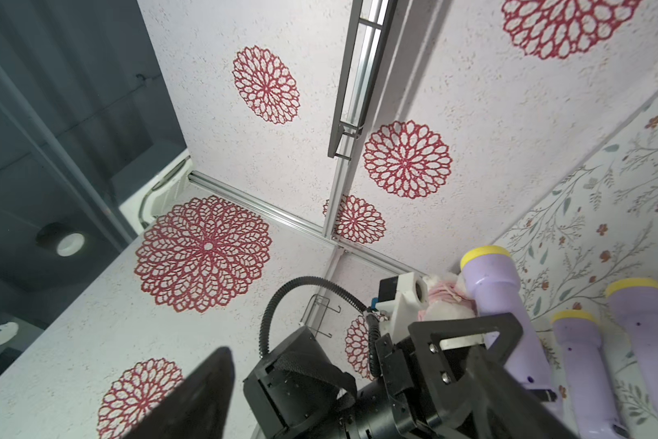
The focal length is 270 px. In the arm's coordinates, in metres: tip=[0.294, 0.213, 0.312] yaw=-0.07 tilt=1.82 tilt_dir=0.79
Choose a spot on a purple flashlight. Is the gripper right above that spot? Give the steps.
Purple flashlight: pixel (575, 325)
Spot straight below the gripper: right of the image
Error right in the image ≈ 0.090 m (measured in the arm's xy plane; from this camera angle, the point appears left of the landing spot)
Error up in the image ≈ 0.245 m
Image right, in the arm's axes = (cos(yaw), sin(yaw)) = (cos(-0.07), sin(-0.07)) = (0.998, -0.070)
Image up, in the arm's axes = (-sin(yaw), cos(yaw)) = (0.070, 0.998)
Move = error right × image right + error up × image up = 0.090 × (0.998, -0.070) + 0.245 × (0.070, 0.998) = (0.107, 0.238) m
Goal = tip + move = (0.294, 0.213) + (0.107, 0.238) = (0.401, 0.451) m
Length of the move = √(0.107² + 0.238²) = 0.261 m
Lined up (within 0.02 m)? 0.261 ≥ 0.02, so no
